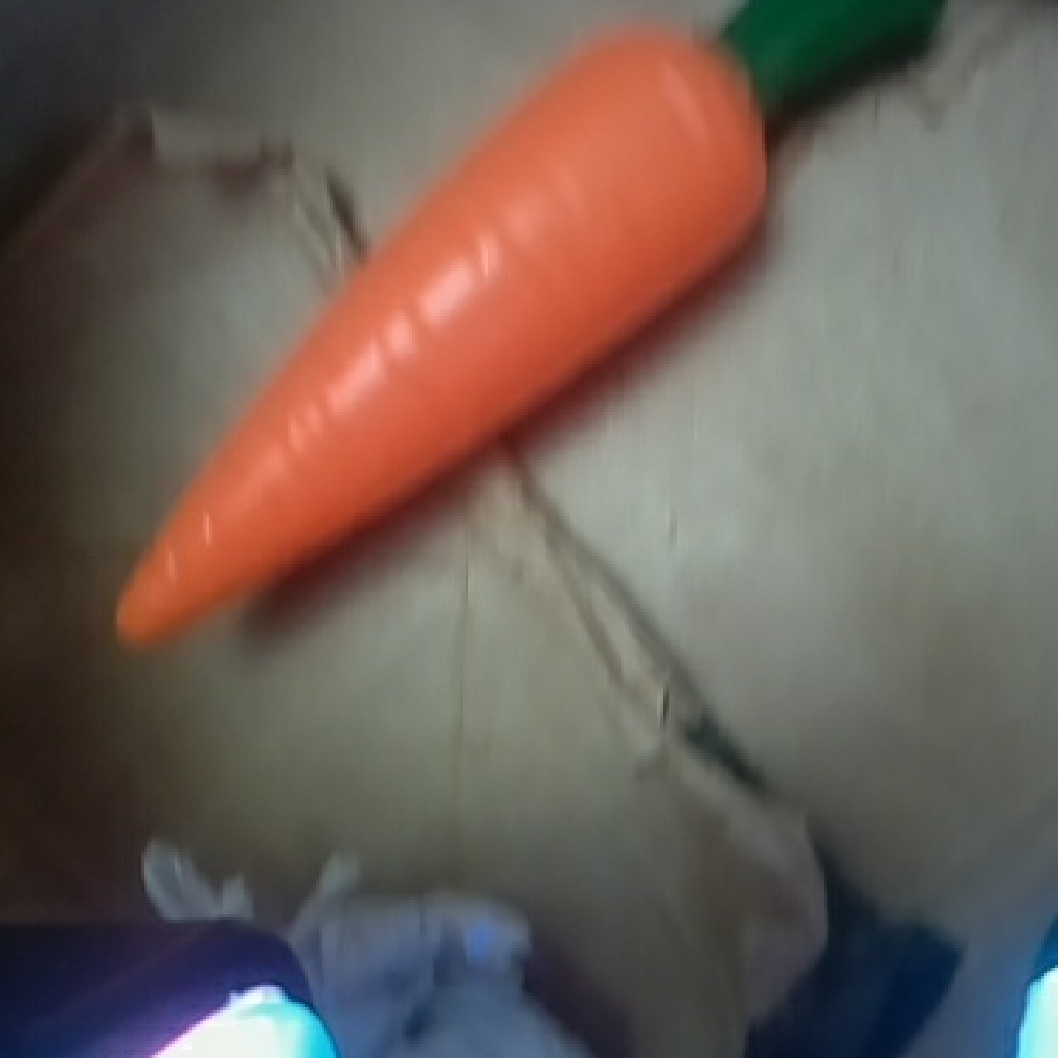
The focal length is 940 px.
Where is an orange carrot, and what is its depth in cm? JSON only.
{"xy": [622, 179], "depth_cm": 10.2}
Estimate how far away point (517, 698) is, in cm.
12.8
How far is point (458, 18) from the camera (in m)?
0.121
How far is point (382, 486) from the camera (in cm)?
10.9
